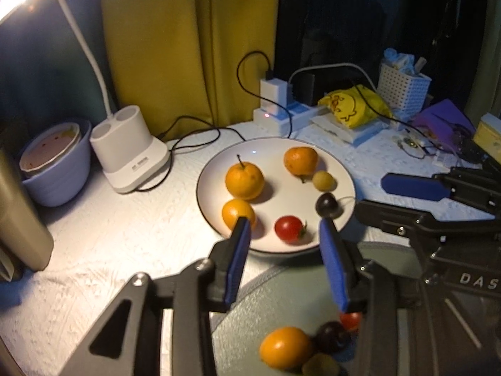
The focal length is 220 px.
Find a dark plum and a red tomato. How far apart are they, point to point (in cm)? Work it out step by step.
Dark plum: at (328, 206), depth ≈ 22.0 cm
Red tomato: at (289, 229), depth ≈ 19.1 cm
Gap across the image ≈ 4.4 cm
Depth gap = 22.0 - 19.1 = 2.9 cm
Distance = √(gap across the image² + depth gap²) = √(4.4² + 2.9²) = 5.3 cm
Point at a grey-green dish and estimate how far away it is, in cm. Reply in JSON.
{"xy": [284, 296], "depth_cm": 16.6}
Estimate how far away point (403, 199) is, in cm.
26.4
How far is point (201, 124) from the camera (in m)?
0.364
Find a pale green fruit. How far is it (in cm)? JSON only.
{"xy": [324, 181], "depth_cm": 25.3}
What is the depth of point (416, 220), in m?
0.102
